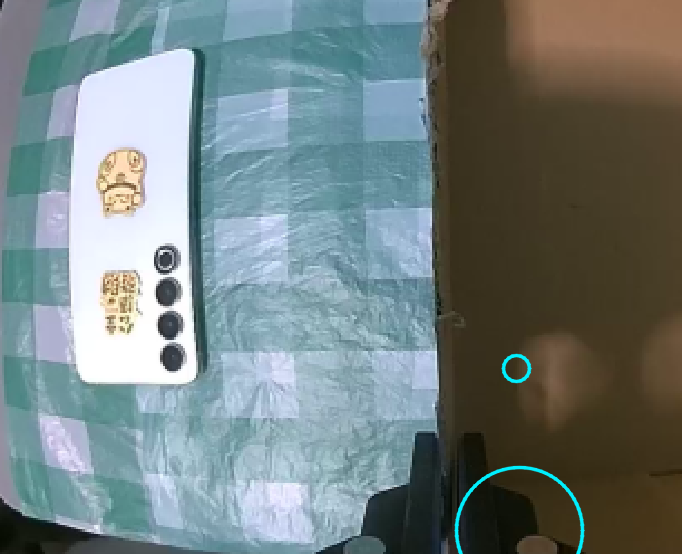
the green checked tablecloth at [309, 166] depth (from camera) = 8.8 inches
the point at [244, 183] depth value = 9.0 inches
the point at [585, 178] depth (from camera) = 7.9 inches
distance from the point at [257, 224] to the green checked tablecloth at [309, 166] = 1.3 inches
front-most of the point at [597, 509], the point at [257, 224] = The point at [597, 509]
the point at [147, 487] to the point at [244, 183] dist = 6.2 inches
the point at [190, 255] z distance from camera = 9.0 inches
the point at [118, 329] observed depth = 9.2 inches
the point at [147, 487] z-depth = 9.3 inches
